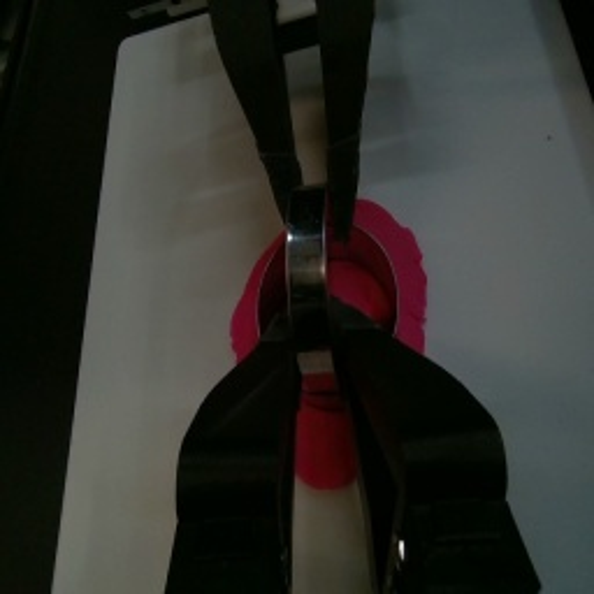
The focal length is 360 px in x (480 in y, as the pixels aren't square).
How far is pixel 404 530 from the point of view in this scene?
0.073 m

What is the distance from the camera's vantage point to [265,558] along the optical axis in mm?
66

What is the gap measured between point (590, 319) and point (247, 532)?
0.621 ft

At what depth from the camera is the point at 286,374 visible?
10.0 centimetres

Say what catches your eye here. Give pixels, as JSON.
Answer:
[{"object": "dough", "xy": [393, 291]}]

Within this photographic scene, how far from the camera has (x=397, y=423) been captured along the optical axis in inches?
3.01

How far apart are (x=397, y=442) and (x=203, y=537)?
4.0 cm

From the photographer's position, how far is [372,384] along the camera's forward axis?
9.2 cm

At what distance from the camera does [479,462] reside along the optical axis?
0.070 m

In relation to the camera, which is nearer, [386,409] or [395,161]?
[386,409]

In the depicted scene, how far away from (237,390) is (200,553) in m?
0.031

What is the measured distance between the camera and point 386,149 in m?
0.220

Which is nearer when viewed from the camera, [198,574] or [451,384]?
[198,574]

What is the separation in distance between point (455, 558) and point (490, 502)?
0.012 meters

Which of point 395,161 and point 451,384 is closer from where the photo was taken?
point 451,384

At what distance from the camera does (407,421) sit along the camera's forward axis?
0.252 ft

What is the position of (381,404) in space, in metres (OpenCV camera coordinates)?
(0.020, 0.019, 0.084)

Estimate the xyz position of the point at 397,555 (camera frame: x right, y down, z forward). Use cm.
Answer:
(2.2, 4.2, 7.9)
